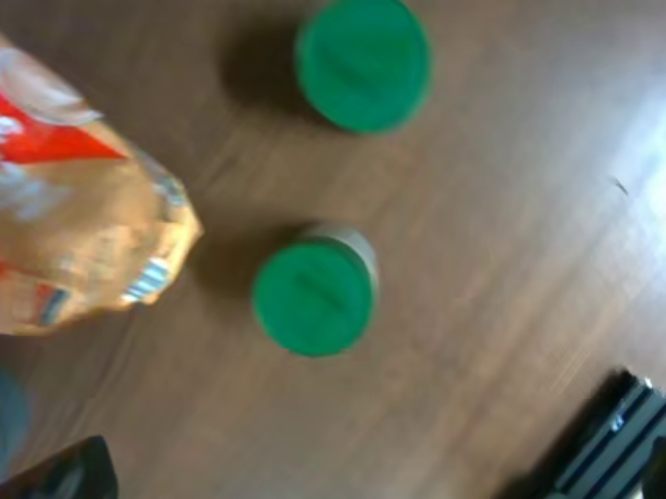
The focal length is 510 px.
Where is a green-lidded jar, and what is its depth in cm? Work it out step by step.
Location: (318, 278)
Edge pixels: (279, 249), (361, 331)
Apparent size = sqrt((361 - 279)^2 + (331 - 249)^2) = 116 px
Real size: about 6.4 cm
Depth = focal length * real size / apparent size = 510 * 6.4 / 116 = 28.1 cm
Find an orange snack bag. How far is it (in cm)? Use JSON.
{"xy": [41, 217], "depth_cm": 22.3}
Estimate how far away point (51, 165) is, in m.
0.25
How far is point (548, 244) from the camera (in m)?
0.36
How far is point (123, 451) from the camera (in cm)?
40.5
